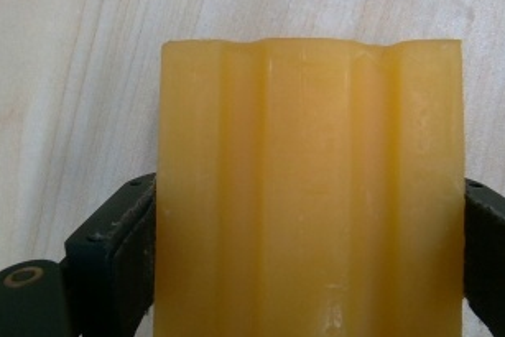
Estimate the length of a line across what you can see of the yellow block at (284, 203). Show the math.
Physical size ≈ 6.2 cm
Edge pixels: (158, 203), (463, 203)
Size in the image = 463 - 158 = 305 px
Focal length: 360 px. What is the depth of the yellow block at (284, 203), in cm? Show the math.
Distance = focal length × physical size / size in the image = 360 × 6.2 / 305 = 7.3 cm
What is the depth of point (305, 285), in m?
0.07
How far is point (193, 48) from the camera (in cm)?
7.3
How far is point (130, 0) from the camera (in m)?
0.12
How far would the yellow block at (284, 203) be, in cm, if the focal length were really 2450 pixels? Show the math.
Distance = focal length × physical size / size in the image = 2450 × 6.2 / 305 = 49.8 cm
